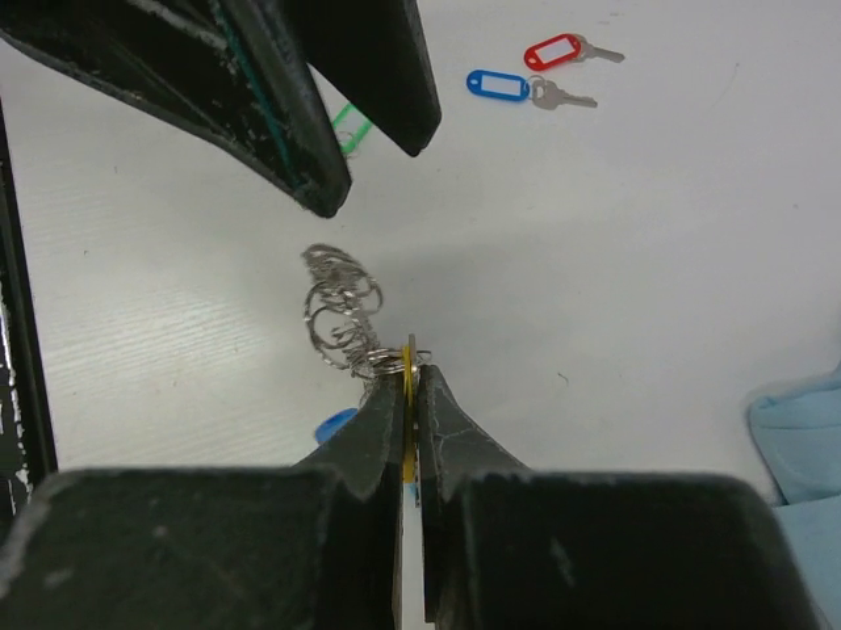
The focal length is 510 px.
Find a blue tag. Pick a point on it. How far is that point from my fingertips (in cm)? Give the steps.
Where the fingertips would meet: at (414, 374), depth ~ 14.9 cm
Blue tag: at (497, 85), depth ~ 38.2 cm
Ahead = object depth - fingertip depth = 38.2 - 14.9 = 23.3 cm
Right of the fingertips ~ 5.9 cm
Down from the fingertips ~ -19.0 cm
Distance = sqrt(ahead**2 + right**2 + down**2) = sqrt(23.3**2 + 5.9**2 + (-19.0)**2) = 30.6 cm
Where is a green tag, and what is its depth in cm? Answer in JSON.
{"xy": [350, 129], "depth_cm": 35.7}
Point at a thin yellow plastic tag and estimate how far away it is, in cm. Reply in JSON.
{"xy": [409, 381], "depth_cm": 12.7}
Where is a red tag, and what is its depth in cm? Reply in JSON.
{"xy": [552, 53], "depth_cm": 39.7}
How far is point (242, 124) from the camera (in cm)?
10.1
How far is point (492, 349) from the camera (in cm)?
33.8
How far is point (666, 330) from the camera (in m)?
0.36
